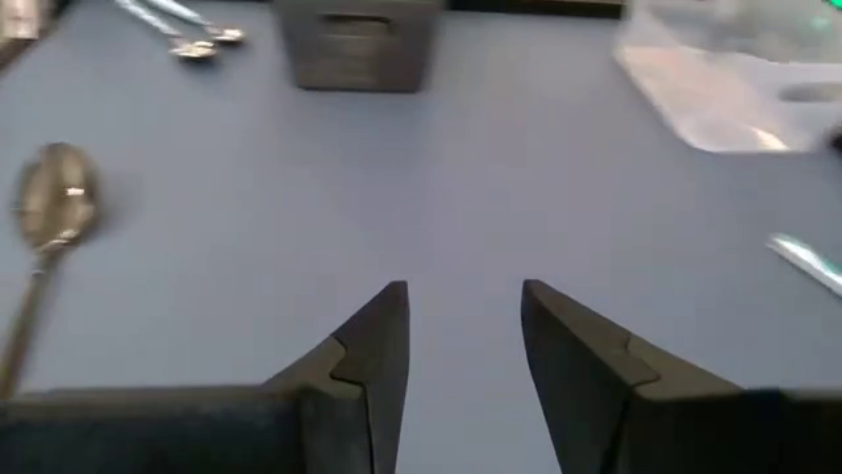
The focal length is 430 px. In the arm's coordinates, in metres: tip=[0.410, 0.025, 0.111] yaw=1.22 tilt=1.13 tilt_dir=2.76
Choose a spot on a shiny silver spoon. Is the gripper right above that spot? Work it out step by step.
Shiny silver spoon: at (57, 212)
Where the gripper would land: (428, 455)
Error right in the picture ≈ -0.217 m
Error up in the picture ≈ 0.118 m
Picture right, in the arm's axes = (cos(yaw), sin(yaw)) = (cos(1.22), sin(1.22)) = (0.344, 0.939)
Picture up, in the arm's axes = (-sin(yaw), cos(yaw)) = (-0.939, 0.344)
Move = error right · picture right + error up · picture up = -0.217 · (0.344, 0.939) + 0.118 · (-0.939, 0.344) = (-0.185, -0.163) m
Target = tip + move = (0.410, 0.025) + (-0.185, -0.163) = (0.225, -0.138) m
Distance to move = √((-0.185)² + (-0.163)²) = 0.247 m
Lined up (within 0.02 m)? 0.247 ≥ 0.02, so no
